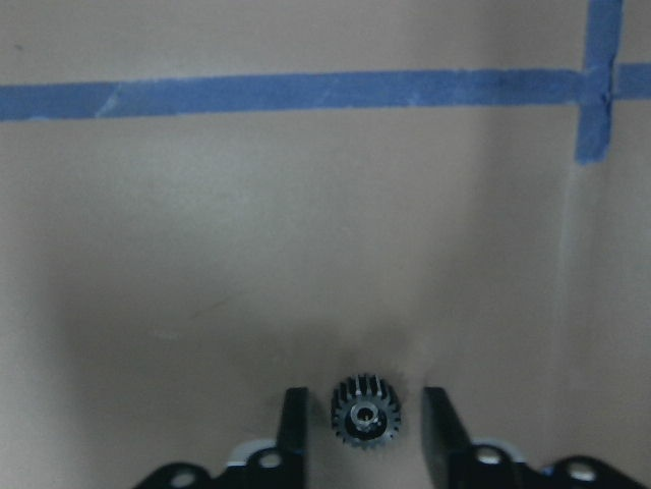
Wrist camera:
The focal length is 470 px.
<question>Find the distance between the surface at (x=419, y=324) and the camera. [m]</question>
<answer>0.151 m</answer>
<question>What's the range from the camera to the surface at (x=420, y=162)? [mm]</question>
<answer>139 mm</answer>
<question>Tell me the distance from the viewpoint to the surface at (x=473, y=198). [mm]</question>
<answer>142 mm</answer>
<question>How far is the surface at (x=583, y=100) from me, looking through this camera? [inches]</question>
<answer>5.3 in</answer>
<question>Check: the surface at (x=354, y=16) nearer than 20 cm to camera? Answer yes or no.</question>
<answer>yes</answer>
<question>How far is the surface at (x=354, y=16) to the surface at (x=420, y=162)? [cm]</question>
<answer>4.5 cm</answer>
